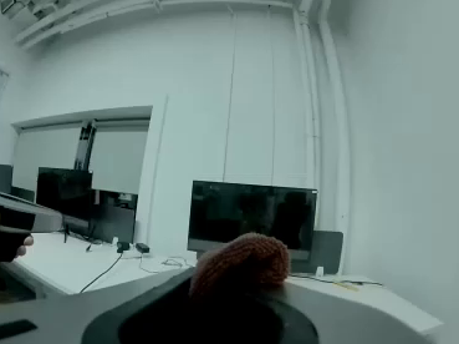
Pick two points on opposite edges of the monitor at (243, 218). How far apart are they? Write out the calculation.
Physical size ≈ 60.6 cm
Edges: (191, 214), (313, 225)
Size in the image = √((313 − 191)² + (225 − 214)²) = 122 px
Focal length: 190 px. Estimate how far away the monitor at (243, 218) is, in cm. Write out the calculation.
Depth = focal length × physical size ÷ size in the image = 190 × 60.6 ÷ 122 = 94.4 cm
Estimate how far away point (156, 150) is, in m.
1.265
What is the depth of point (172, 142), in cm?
127.7
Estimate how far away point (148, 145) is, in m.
1.278
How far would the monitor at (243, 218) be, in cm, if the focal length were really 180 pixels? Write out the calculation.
Depth = focal length × physical size ÷ size in the image = 180 × 60.6 ÷ 122 = 89.4 cm
